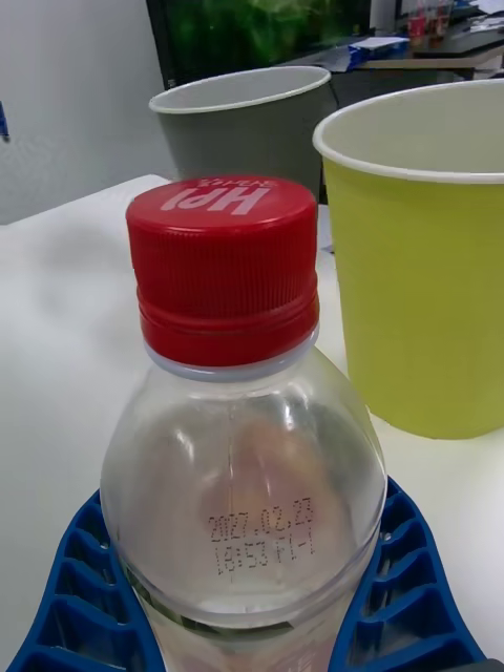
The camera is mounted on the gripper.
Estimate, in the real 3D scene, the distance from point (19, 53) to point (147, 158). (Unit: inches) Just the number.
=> 24.3
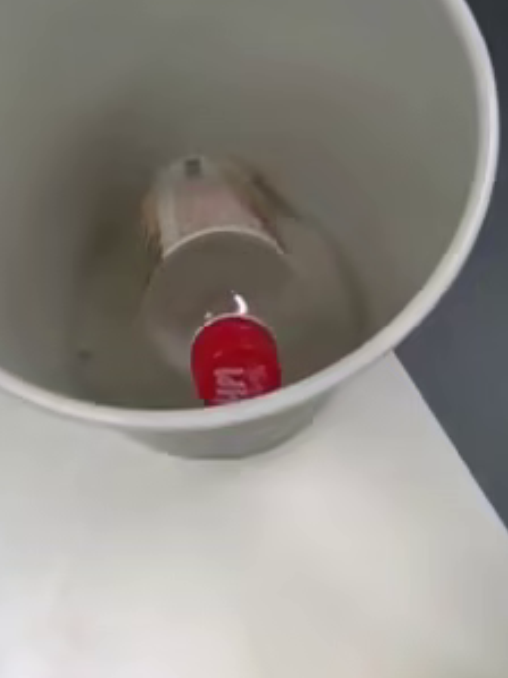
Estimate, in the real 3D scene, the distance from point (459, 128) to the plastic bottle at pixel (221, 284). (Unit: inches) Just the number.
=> 4.5
